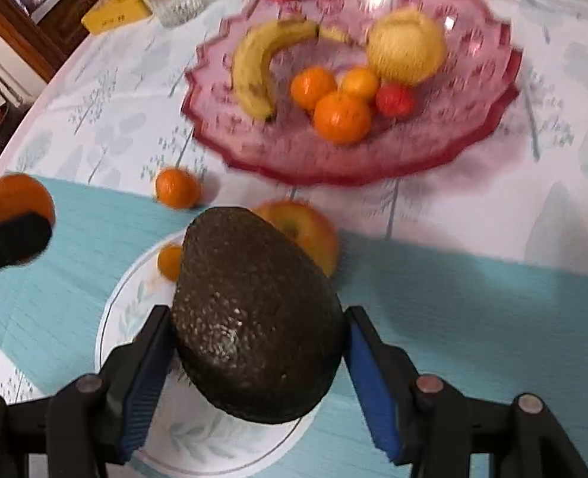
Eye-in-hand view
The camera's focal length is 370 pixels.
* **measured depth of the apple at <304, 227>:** 21.9 cm
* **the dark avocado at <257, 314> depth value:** 9.6 cm
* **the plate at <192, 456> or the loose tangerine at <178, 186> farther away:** the loose tangerine
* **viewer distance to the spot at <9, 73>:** 111.6 cm
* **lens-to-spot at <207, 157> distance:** 33.4 cm
